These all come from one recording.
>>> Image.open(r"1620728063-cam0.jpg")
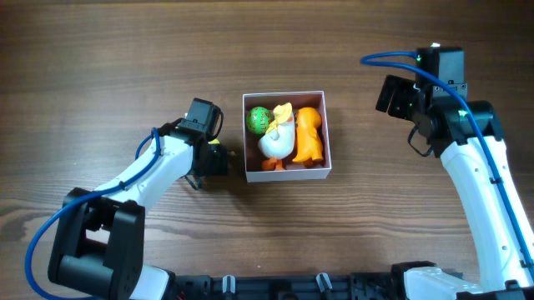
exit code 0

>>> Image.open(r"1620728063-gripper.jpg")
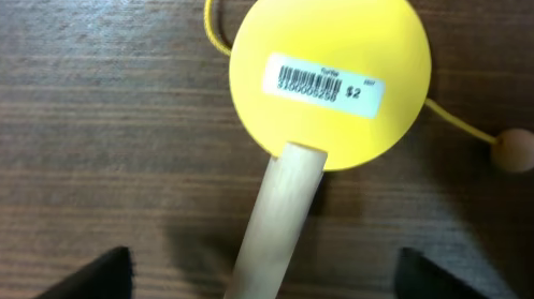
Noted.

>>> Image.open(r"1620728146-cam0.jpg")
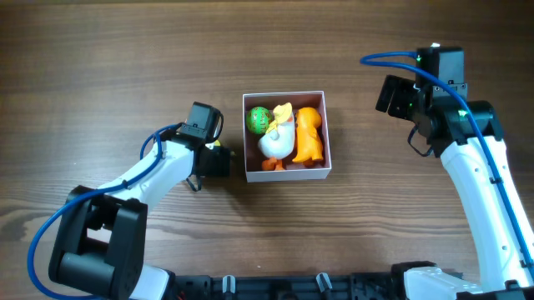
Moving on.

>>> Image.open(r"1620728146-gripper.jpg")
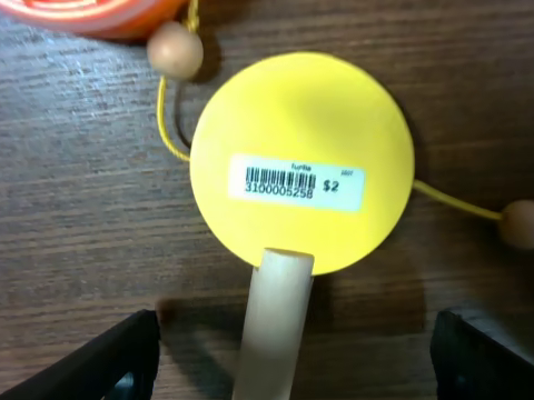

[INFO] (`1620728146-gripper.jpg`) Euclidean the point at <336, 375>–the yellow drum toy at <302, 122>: 7.5 centimetres
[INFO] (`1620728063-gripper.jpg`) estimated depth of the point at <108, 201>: 11.2 centimetres
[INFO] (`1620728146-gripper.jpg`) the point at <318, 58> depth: 7.6 centimetres
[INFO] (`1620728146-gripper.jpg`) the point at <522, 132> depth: 8.4 centimetres
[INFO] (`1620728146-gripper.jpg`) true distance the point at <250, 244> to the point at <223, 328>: 3.3 centimetres
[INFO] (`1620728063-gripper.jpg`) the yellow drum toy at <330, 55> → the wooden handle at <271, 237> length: 5.1 centimetres
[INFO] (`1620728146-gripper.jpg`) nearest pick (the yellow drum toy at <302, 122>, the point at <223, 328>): the yellow drum toy at <302, 122>
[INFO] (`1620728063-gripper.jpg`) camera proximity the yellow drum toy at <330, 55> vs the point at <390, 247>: the yellow drum toy at <330, 55>
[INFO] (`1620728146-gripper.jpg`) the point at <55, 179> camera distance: 9.7 centimetres
